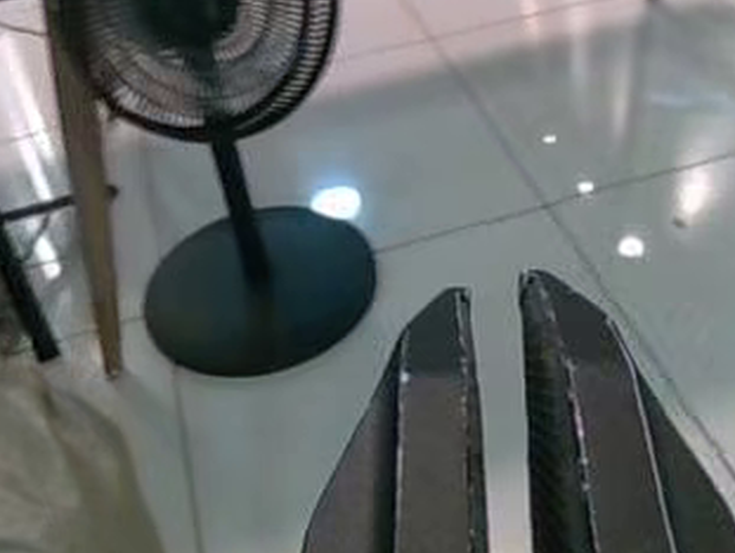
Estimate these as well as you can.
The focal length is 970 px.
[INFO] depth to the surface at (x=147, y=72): 93.2 cm
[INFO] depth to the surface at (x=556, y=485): 7.9 cm
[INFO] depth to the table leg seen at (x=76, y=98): 97.0 cm
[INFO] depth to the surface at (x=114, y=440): 71.4 cm
